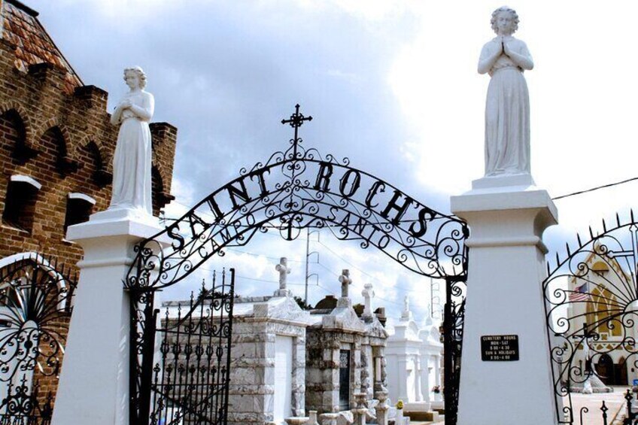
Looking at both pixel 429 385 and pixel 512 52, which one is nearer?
pixel 512 52

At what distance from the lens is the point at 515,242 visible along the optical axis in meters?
5.74

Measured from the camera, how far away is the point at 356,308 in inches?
1251

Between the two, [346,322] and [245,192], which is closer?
[245,192]

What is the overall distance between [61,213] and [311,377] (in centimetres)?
790

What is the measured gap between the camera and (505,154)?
6023mm

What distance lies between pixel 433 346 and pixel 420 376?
1699mm

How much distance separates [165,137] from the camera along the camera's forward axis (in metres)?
14.8

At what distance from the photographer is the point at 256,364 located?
1362 cm

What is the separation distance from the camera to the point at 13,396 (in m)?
8.09

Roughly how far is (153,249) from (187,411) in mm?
1976

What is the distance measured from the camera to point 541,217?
5828 mm

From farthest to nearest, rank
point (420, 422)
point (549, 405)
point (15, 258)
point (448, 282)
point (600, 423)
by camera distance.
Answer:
1. point (420, 422)
2. point (600, 423)
3. point (15, 258)
4. point (448, 282)
5. point (549, 405)

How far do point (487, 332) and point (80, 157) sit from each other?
390 inches

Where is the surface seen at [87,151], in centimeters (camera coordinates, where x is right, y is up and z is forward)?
(-477, 126, 1329)

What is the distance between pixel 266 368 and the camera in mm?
13609

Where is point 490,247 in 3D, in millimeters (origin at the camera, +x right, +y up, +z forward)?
(1559, -321, 5848)

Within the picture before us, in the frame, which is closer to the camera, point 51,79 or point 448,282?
point 448,282

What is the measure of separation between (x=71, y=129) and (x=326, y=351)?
8520 millimetres

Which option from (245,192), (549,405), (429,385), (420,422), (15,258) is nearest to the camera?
(549,405)

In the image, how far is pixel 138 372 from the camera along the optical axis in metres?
7.15

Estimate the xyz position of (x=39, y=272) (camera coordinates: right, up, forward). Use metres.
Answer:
(-5.21, -1.12, 12.02)

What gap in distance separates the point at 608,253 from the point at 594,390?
2985cm
